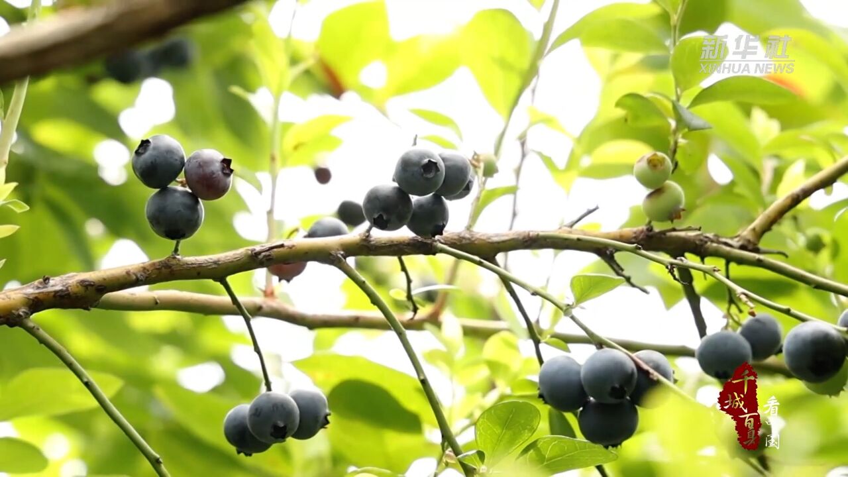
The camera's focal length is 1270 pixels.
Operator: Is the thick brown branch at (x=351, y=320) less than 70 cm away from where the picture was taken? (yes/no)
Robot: yes
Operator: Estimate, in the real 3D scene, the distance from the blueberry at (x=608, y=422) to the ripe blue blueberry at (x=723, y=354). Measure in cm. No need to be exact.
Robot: ~4 cm
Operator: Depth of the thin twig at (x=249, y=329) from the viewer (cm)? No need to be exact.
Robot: ~30 cm
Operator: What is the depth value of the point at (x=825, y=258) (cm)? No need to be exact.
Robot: ~39 cm
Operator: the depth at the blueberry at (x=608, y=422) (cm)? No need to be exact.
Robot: ~31 cm
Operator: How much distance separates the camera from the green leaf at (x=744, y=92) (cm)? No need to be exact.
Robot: ~35 cm
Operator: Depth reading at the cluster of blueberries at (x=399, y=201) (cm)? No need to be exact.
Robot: ~30 cm
